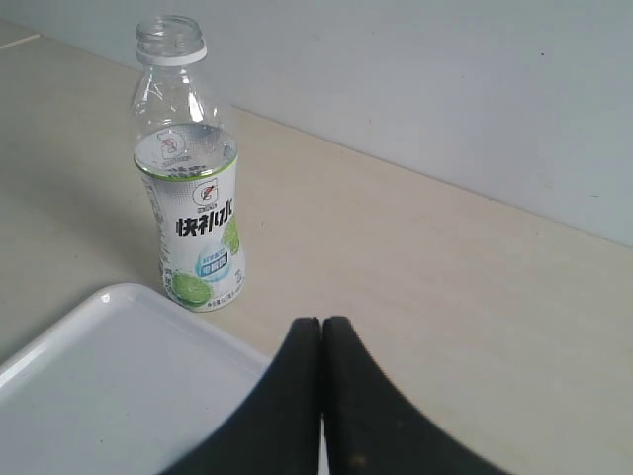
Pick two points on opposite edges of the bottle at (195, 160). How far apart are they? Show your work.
Actual size ≈ 5.8 cm
Endpoints: (142, 173), (236, 151)
Size in pixels = sqrt((236 - 142)^2 + (173 - 151)^2) = 97 px
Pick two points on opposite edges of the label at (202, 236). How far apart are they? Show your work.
Actual size ≈ 5.5 cm
Endpoints: (161, 244), (237, 230)
Size in pixels = sqrt((237 - 161)^2 + (244 - 230)^2) = 77 px
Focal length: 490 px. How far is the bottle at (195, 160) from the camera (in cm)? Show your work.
Depth = focal length * actual size / size in pixels = 490 * 5.8 / 97 = 29.3 cm
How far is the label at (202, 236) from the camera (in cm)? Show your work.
Depth = focal length * actual size / size in pixels = 490 * 5.5 / 77 = 35.0 cm
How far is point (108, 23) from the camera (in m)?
0.706
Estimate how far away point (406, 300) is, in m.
0.437
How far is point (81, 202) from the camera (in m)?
0.487
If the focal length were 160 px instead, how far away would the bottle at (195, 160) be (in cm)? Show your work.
Depth = focal length * actual size / size in pixels = 160 * 5.8 / 97 = 9.6 cm
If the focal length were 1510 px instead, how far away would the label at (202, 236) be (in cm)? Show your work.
Depth = focal length * actual size / size in pixels = 1510 * 5.5 / 77 = 107.9 cm
